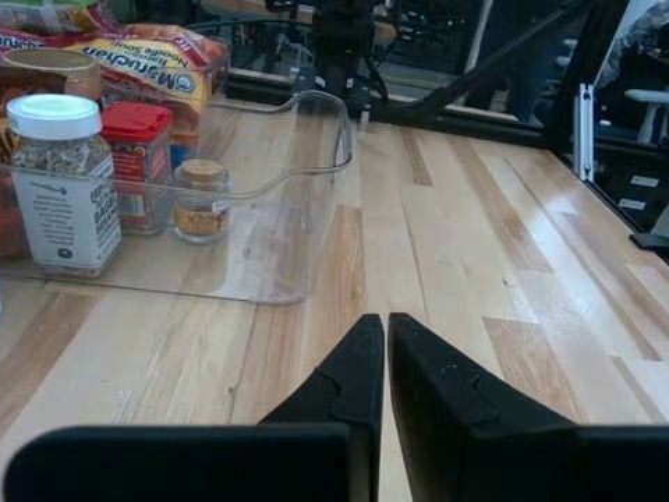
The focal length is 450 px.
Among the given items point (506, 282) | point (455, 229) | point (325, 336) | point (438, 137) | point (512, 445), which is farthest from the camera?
point (438, 137)

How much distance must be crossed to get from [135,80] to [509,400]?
0.434 metres

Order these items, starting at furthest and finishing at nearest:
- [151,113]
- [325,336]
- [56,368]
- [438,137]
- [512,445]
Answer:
1. [438,137]
2. [151,113]
3. [325,336]
4. [56,368]
5. [512,445]

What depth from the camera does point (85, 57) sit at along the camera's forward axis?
13.25 inches

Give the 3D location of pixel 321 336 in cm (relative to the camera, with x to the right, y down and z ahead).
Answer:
(-0.9, 5.6, 29.6)

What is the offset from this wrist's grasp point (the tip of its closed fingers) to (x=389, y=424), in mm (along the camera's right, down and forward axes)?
(17, 76, 138)

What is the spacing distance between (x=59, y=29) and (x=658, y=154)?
2.789 feet

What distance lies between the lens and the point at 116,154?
0.317m

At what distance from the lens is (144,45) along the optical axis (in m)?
0.429

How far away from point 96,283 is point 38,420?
0.106 m

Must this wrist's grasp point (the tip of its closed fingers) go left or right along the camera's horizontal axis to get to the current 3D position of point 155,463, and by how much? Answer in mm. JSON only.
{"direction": "left", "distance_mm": 28}

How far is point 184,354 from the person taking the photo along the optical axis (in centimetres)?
26.7

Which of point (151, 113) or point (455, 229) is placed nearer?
point (151, 113)

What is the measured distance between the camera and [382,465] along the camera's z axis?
22.7 cm

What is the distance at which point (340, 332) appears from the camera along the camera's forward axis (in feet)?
0.990

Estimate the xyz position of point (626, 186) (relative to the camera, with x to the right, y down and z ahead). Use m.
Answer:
(0.492, -0.109, 0.742)

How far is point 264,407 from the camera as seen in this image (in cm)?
24.4

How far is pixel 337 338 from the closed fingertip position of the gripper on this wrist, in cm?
19.2

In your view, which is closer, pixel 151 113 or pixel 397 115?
pixel 151 113

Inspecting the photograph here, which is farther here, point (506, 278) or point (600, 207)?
point (600, 207)

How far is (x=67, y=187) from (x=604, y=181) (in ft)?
2.550

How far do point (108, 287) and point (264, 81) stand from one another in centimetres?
53.0

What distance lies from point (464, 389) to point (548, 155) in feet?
2.385

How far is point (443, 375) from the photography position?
0.071 m

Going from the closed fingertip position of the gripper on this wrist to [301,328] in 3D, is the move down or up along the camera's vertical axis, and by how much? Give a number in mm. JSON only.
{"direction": "down", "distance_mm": 31}

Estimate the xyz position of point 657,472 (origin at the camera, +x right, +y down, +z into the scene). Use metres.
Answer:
(0.026, 0.018, 0.035)

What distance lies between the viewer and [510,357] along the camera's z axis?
30.4 cm
